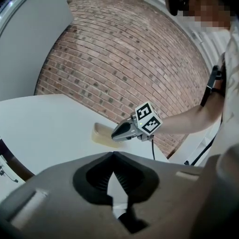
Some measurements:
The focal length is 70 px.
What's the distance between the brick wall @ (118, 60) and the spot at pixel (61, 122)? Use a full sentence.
Measured in 3D, the distance from the brick wall @ (118, 60) to the spot at pixel (61, 122) is 65.7 cm.
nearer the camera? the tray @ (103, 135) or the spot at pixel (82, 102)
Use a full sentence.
Checking the tray @ (103, 135) against the spot at pixel (82, 102), the one with less depth is the tray @ (103, 135).
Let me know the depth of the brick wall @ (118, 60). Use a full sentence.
The distance from the camera to the brick wall @ (118, 60) is 52.3 cm.
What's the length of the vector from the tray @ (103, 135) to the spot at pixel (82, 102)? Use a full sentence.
The direct distance between the tray @ (103, 135) and the spot at pixel (82, 102) works out to 47.2 cm.
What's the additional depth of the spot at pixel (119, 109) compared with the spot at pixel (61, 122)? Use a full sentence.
The additional distance from the camera to the spot at pixel (119, 109), beyond the spot at pixel (61, 122), is 42.3 cm.
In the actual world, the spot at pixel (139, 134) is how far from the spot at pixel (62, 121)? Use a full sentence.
The spot at pixel (139, 134) and the spot at pixel (62, 121) sit about 34.6 cm from each other.
